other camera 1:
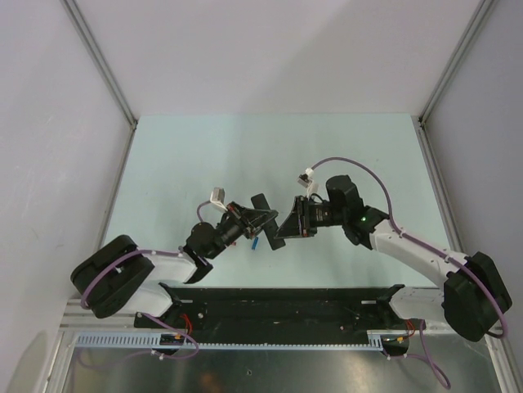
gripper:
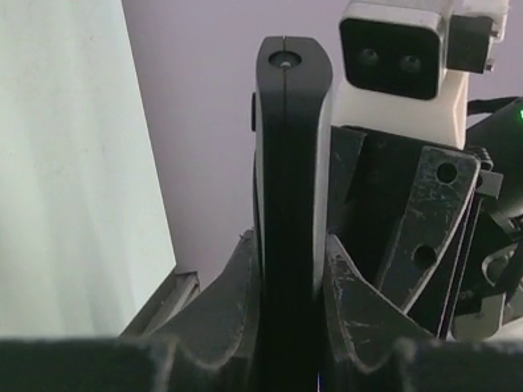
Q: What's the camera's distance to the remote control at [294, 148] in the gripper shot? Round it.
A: 9 centimeters.
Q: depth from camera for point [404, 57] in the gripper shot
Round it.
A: 21 centimeters.
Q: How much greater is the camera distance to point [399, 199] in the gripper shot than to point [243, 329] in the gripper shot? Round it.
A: 12 centimeters.
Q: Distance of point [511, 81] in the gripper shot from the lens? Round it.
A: 70 centimeters.
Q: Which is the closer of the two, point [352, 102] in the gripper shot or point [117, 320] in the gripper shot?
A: Point [352, 102] in the gripper shot.
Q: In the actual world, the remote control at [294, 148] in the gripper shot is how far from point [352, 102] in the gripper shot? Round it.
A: 15 centimeters.
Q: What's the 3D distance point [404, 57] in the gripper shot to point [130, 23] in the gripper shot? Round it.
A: 62 centimeters.
